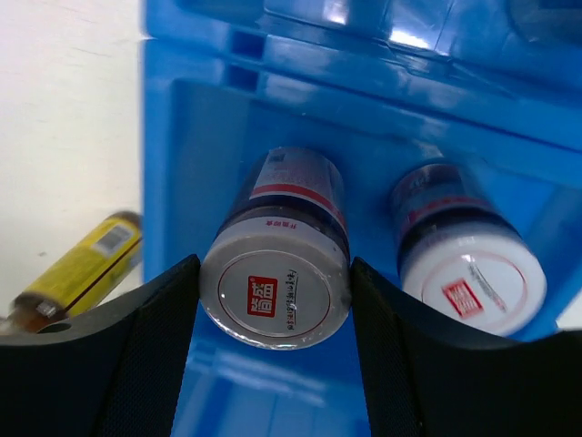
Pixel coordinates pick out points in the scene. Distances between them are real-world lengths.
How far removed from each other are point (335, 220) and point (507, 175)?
0.146 m

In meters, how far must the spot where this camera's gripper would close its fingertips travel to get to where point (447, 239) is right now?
0.074

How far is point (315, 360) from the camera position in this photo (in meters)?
0.195

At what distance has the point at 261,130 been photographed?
0.238 m

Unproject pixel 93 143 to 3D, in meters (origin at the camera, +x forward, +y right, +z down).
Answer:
(0.266, -0.149, -0.061)

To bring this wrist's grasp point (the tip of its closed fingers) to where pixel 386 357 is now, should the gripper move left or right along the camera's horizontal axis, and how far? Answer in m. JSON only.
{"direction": "right", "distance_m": 0.030}

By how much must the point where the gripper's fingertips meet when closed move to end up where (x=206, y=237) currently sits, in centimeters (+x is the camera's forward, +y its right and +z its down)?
(7.2, -4.6, -0.8)

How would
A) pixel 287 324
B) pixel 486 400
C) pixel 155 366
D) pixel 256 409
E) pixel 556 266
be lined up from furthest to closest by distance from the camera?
pixel 256 409, pixel 556 266, pixel 287 324, pixel 155 366, pixel 486 400

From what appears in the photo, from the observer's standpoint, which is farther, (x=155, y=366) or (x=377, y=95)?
(x=377, y=95)

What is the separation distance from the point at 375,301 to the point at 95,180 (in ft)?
0.858

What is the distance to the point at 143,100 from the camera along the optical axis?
129mm

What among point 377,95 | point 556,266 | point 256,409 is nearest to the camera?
point 377,95

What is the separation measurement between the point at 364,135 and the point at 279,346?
144 millimetres

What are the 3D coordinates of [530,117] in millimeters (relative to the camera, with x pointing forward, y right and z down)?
(111, 75, -33)

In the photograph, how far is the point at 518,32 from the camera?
0.618 feet

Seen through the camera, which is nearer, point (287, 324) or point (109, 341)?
point (109, 341)

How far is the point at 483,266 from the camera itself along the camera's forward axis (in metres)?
0.152

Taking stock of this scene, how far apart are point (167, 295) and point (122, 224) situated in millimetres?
200

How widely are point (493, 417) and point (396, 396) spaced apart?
0.114 ft

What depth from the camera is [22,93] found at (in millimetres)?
255

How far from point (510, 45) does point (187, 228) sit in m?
0.200

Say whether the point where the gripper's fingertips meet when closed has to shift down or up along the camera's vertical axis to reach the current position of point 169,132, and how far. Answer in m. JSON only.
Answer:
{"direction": "up", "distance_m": 0.052}

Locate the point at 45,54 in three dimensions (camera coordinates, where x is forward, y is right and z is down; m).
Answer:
(0.238, -0.166, -0.115)

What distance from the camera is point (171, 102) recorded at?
129 mm

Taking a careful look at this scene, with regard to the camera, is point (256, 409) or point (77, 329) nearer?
point (77, 329)

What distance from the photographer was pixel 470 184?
0.638ft

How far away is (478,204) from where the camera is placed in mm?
168
